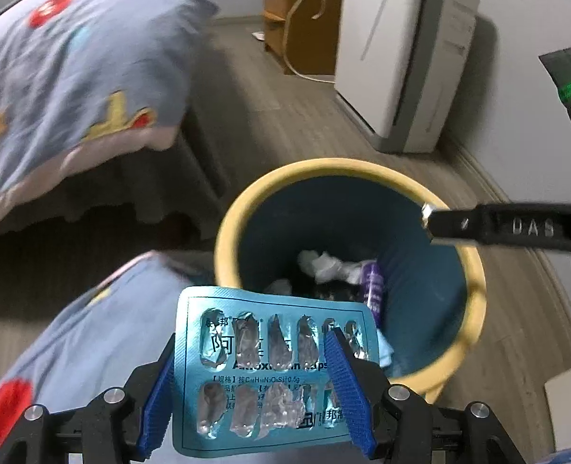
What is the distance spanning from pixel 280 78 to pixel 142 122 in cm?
113.2

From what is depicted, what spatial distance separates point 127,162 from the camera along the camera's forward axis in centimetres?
35.7

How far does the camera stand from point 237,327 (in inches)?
4.13

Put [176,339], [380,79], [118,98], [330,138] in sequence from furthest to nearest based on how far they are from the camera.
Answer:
[330,138], [380,79], [118,98], [176,339]

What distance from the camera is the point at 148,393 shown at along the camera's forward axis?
0.226 ft

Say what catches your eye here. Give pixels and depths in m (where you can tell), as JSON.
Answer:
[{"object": "white appliance", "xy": [401, 56], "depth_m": 0.603}, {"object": "wooden cabinet", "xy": [296, 13]}, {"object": "empty blue blister pack", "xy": [272, 374], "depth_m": 0.102}, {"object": "bin", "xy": [230, 232], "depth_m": 0.254}, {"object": "blue cartoon-print duvet", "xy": [21, 108]}]

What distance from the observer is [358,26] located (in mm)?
718

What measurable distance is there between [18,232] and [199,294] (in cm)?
82.8

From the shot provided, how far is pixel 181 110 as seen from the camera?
25.0 cm

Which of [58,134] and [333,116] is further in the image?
[333,116]

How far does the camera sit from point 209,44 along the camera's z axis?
1609mm

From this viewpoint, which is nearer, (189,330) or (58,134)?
(189,330)

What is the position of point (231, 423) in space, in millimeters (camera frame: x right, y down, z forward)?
(-19, 69, 89)

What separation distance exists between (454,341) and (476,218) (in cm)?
13.0

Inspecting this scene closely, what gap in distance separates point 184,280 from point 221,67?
1.34 m

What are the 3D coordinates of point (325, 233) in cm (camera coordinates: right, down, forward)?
(5.5, 0.2, 39.6)

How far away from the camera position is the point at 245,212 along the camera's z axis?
27.3 centimetres

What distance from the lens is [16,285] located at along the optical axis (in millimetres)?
461
